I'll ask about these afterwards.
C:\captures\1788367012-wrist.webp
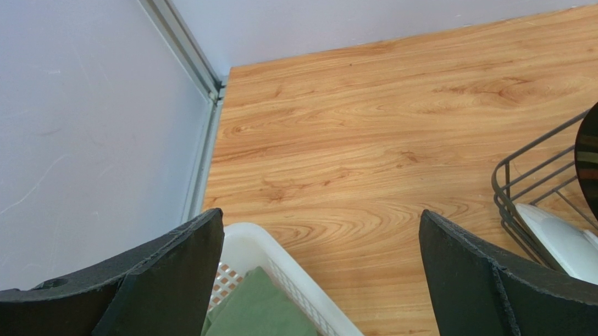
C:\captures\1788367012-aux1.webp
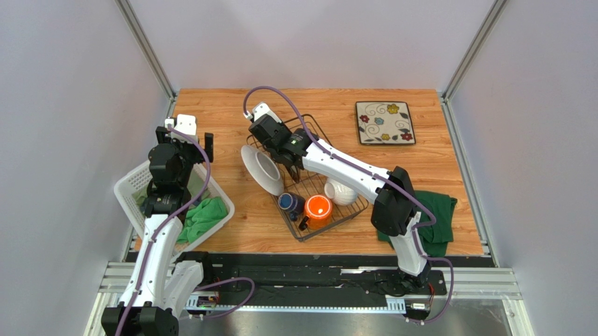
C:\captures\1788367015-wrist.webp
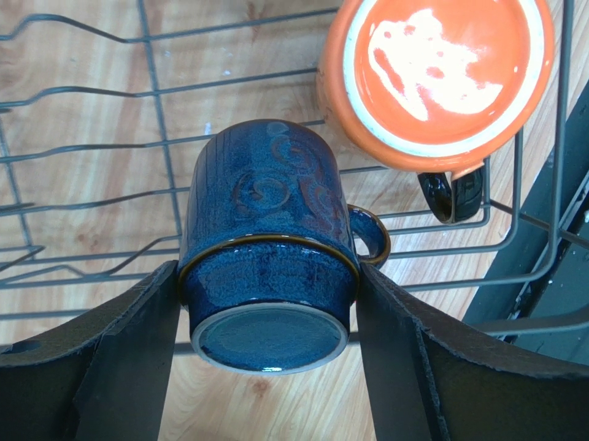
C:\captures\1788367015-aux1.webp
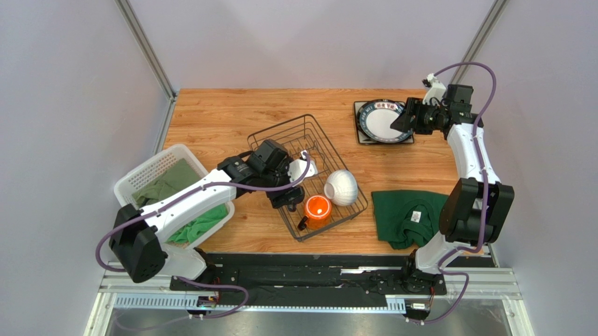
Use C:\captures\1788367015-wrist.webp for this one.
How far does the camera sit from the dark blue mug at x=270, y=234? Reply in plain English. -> The camera is 115 mm from the dark blue mug at x=270, y=234.
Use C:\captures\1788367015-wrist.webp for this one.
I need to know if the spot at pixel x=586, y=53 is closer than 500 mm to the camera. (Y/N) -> Y
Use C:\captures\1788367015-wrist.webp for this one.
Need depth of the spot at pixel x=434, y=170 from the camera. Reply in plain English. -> The depth is 161 mm.
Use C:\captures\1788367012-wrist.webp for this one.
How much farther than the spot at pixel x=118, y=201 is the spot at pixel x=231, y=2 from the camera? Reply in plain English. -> Around 124 mm, I think.
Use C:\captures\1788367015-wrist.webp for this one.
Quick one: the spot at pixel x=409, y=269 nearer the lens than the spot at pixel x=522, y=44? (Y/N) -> N
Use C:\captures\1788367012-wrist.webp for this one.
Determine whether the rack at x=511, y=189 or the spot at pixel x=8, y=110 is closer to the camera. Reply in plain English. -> That's the spot at pixel x=8, y=110.
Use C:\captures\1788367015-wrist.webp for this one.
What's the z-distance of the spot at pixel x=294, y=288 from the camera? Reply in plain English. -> I'd say 111 mm.
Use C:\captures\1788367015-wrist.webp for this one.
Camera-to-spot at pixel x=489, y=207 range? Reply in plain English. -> Looks like 252 mm.
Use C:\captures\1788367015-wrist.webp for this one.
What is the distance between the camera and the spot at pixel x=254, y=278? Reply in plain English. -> 111 mm, roughly.
